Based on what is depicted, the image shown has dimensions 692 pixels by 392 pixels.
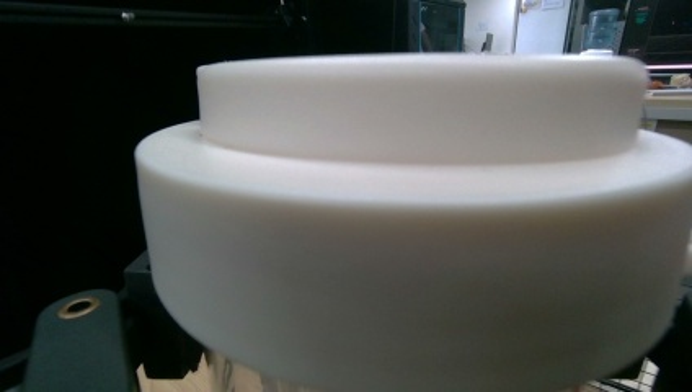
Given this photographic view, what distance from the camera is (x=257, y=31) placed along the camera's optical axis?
48.62 inches

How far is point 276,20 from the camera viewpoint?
128.1 centimetres

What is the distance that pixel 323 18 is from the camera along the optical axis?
135.9 cm

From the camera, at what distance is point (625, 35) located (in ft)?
4.780

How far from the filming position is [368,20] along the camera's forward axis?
1.279 metres

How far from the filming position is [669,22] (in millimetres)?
1365

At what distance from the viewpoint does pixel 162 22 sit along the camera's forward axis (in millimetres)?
959

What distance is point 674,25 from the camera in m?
1.360

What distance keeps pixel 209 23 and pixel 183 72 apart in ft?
0.587

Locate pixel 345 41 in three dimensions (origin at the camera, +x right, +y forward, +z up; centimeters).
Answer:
(0.0, 135.2, 58.8)

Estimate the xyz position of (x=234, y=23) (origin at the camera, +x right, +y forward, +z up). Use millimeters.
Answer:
(-363, 1156, 563)

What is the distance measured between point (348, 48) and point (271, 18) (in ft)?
0.978

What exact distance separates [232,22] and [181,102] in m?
0.325

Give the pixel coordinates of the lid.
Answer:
[416, 203]
